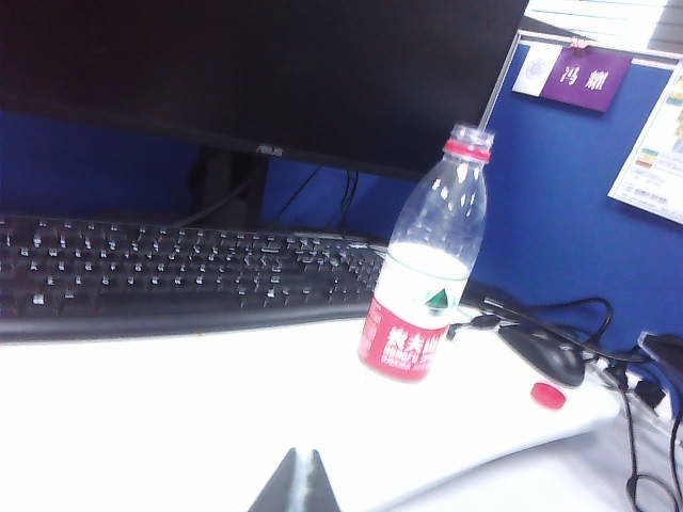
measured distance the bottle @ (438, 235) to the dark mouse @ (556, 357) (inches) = 11.0
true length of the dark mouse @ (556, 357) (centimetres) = 10.7
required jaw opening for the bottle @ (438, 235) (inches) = 2.4
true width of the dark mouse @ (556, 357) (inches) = 1.7
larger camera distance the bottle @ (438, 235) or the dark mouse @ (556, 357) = dark mouse
